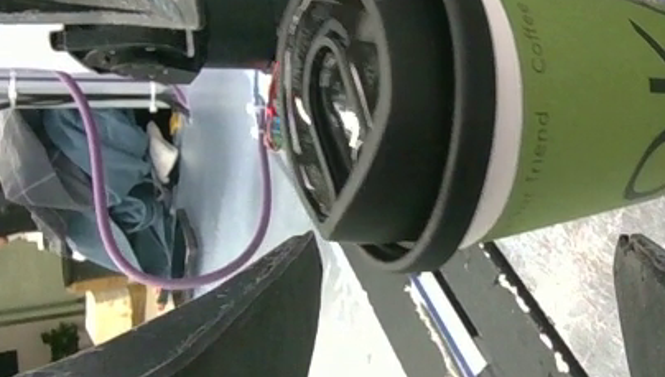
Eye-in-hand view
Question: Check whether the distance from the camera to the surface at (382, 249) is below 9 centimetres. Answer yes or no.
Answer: No

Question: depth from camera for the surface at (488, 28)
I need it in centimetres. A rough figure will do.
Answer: 15 centimetres

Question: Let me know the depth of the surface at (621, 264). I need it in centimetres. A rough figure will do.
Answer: 13 centimetres

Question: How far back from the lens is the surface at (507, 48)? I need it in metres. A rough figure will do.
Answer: 0.15 metres

